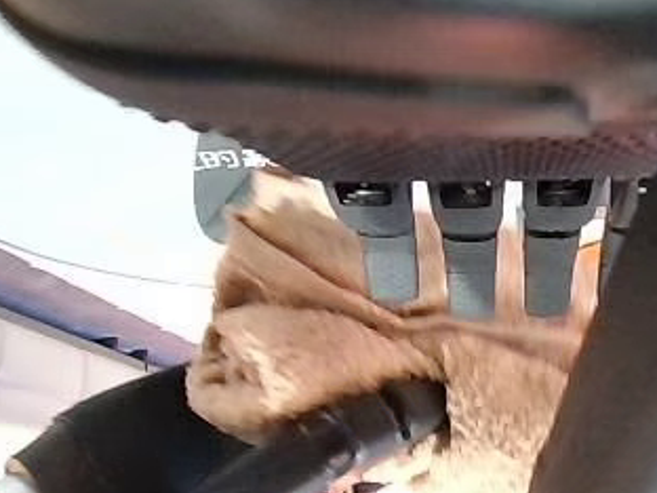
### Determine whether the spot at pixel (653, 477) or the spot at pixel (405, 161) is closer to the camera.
The spot at pixel (653, 477).

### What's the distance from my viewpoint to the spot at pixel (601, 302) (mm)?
68 mm.

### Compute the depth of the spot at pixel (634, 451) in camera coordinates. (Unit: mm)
58 mm.

